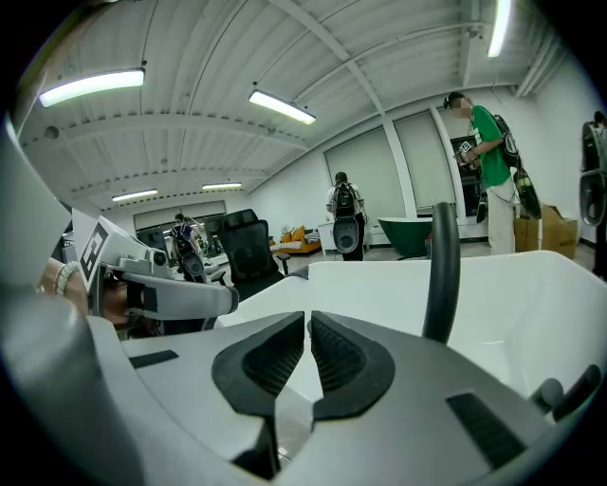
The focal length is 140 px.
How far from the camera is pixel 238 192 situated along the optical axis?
5.163 meters

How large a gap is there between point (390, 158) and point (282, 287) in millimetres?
3163

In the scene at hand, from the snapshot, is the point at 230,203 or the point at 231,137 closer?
the point at 231,137

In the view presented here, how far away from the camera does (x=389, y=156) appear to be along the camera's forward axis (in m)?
2.437

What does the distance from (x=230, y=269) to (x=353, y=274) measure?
45.67 inches

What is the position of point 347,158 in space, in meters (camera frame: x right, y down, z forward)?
(0.961, -1.939, 2.999)

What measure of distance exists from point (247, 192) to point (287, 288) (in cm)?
555.6

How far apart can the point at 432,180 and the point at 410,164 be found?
1.749 ft

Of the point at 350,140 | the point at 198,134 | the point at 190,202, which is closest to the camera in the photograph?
the point at 198,134

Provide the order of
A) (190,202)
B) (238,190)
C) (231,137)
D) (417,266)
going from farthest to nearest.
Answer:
1. (238,190)
2. (190,202)
3. (231,137)
4. (417,266)

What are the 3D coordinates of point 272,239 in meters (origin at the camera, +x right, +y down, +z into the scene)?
(-1.189, -0.056, 4.987)

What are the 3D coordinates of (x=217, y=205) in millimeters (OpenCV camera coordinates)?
(-3396, -1372, 4904)

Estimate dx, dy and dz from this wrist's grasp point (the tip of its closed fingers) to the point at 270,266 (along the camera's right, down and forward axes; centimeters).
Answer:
(-37.3, 21.5, 139.0)

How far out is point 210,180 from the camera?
3810 mm

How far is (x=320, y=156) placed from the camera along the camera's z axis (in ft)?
10.935

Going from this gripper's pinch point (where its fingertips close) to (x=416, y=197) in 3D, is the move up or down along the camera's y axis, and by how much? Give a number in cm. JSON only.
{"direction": "up", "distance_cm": 89.9}

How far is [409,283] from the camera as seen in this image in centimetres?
59.3

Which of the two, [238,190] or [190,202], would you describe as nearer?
[190,202]

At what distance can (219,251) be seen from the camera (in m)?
5.200

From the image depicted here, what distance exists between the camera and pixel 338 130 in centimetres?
263.0

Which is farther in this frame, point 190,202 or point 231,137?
point 190,202

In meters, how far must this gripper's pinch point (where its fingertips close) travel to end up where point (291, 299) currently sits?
0.701

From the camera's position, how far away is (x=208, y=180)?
377.5cm

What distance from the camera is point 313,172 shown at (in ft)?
11.731

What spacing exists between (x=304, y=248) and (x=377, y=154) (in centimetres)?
273.3

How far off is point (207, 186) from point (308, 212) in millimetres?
2926

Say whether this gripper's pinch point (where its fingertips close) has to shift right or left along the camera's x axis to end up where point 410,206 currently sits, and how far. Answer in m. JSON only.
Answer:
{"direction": "right", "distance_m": 2.002}
